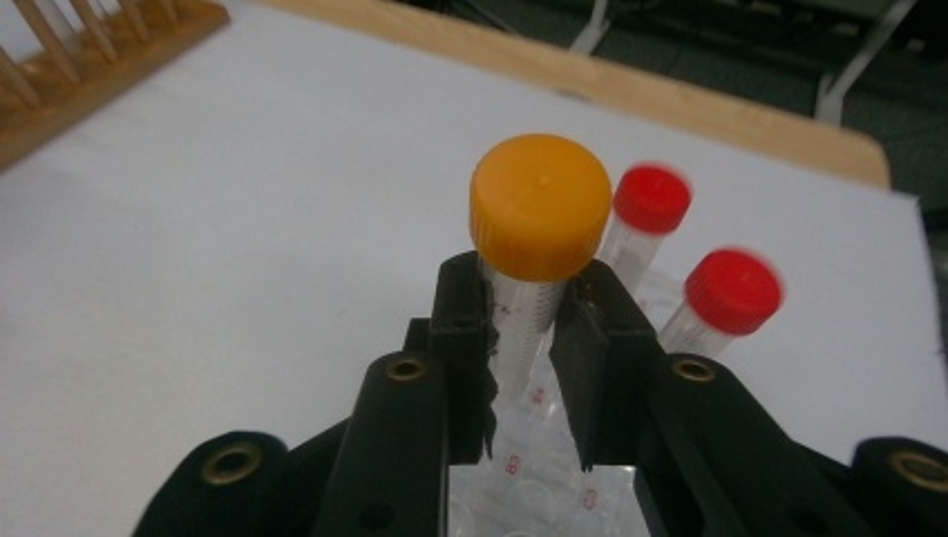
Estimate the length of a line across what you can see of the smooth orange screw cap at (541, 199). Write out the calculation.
True size: about 2.0 cm
Endpoints: (541, 135), (541, 280)
Apparent size = 280 - 135 = 145 px
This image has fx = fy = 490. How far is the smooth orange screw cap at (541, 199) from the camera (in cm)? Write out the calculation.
Depth = focal length * true size / apparent size = 490 * 2.0 / 145 = 6.8 cm
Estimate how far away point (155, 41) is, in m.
0.362
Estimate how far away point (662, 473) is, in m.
0.068
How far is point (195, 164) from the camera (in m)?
0.313
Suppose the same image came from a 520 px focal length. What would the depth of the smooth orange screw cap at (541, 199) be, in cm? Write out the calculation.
Depth = focal length * true size / apparent size = 520 * 2.0 / 145 = 7.2 cm
